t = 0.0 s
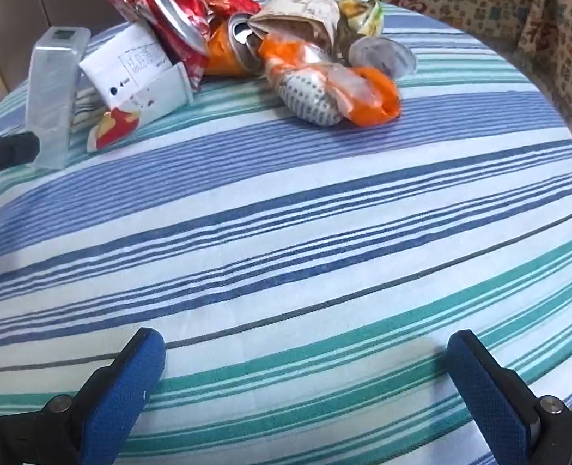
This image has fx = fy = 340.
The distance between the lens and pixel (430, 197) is 15.4 cm.
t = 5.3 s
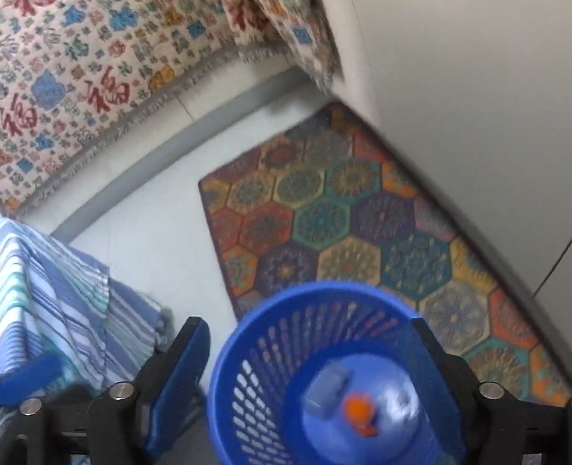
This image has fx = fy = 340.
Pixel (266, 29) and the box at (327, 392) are 79.5 cm apart.
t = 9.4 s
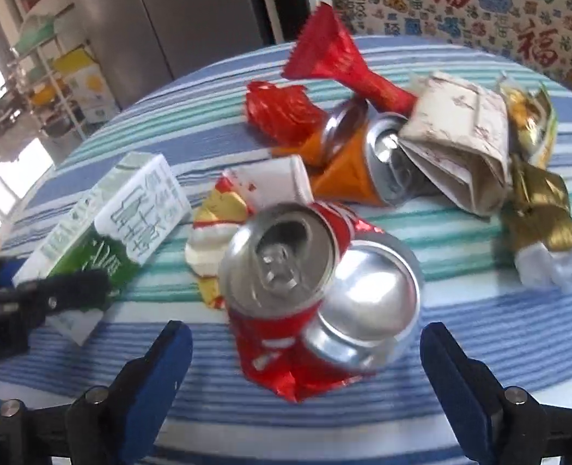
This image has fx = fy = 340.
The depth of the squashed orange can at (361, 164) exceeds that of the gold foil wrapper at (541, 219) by 5.2 cm.
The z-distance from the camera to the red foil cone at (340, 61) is 16.2 cm.
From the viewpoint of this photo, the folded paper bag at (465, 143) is 14.6 cm away.
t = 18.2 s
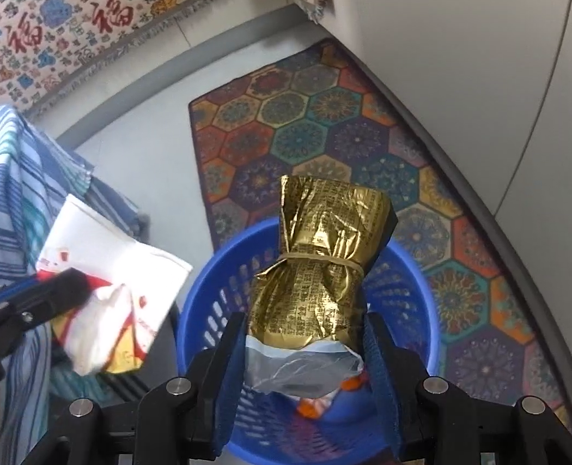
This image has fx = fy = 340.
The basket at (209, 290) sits 35.0 cm from the camera.
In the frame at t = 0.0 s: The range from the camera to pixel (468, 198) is 15.2 cm.
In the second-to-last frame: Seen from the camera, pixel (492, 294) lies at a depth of 13.6 cm.
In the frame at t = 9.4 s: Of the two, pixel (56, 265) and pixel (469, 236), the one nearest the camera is pixel (56, 265).
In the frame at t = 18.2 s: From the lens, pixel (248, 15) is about 86.6 cm away.
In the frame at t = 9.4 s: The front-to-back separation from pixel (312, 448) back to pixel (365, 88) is 6.3 cm.
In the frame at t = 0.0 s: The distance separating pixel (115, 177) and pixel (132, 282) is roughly 7.8 cm.
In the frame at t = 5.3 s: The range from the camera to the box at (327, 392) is 48.3 cm.
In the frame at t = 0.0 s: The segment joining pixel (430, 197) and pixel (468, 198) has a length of 2.2 cm.
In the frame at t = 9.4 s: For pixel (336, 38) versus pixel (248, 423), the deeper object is pixel (336, 38).
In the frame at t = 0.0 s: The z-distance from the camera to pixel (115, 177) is 18.2 cm.
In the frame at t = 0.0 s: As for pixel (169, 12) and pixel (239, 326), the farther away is pixel (169, 12).
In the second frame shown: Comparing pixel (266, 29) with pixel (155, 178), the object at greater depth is pixel (155, 178).
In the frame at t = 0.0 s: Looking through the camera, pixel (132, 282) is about 13.8 cm away.
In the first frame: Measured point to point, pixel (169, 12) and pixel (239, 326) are 16.9 cm apart.
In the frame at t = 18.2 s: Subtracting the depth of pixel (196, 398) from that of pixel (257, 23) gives 82.8 cm.
